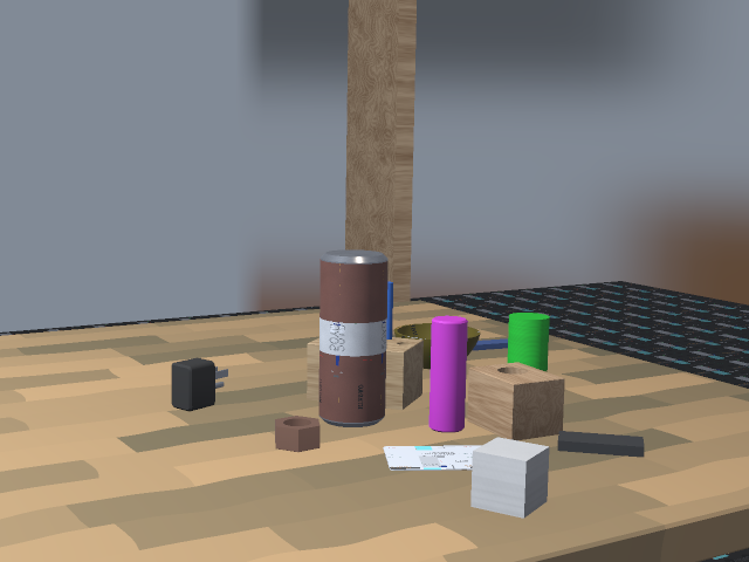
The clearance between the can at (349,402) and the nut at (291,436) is 3.7 centimeters.
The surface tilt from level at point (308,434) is 89 deg.
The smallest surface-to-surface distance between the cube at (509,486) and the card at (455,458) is 4.2 centimeters.
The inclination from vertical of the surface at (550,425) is 0 deg.
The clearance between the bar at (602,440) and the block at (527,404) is 1.3 centimeters.
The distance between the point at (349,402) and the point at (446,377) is 7.8 centimeters.
